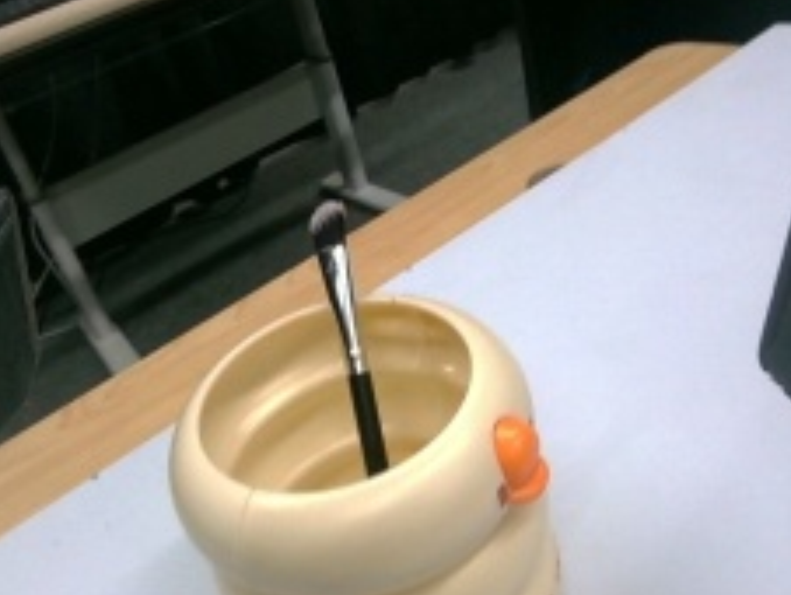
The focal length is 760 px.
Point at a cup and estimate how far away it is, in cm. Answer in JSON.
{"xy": [386, 572], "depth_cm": 18.1}
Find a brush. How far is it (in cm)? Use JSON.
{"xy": [330, 218], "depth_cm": 24.5}
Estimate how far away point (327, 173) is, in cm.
226.4
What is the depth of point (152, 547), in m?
0.312
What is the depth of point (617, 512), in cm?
26.8
